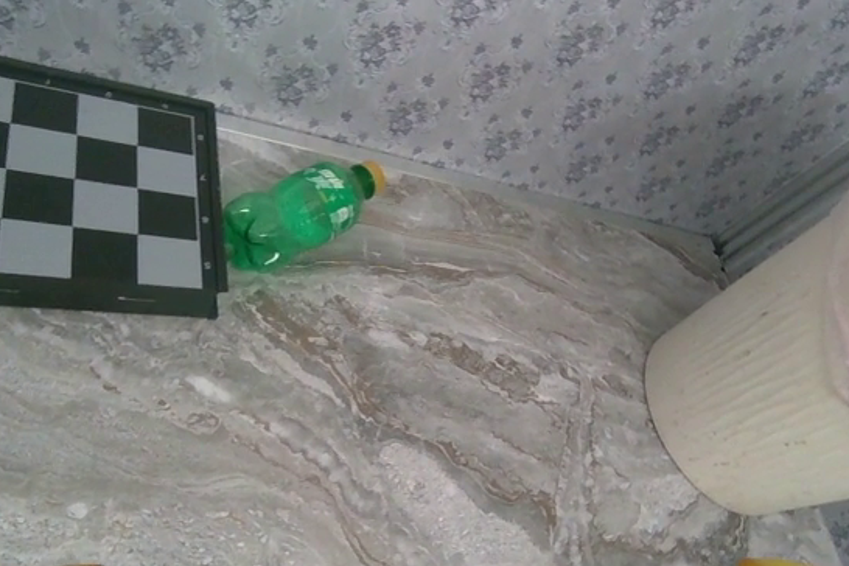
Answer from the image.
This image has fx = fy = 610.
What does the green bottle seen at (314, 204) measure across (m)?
~0.057 metres
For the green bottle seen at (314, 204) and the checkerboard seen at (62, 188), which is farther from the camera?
The green bottle
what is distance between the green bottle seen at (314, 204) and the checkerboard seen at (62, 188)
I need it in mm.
~173 millimetres
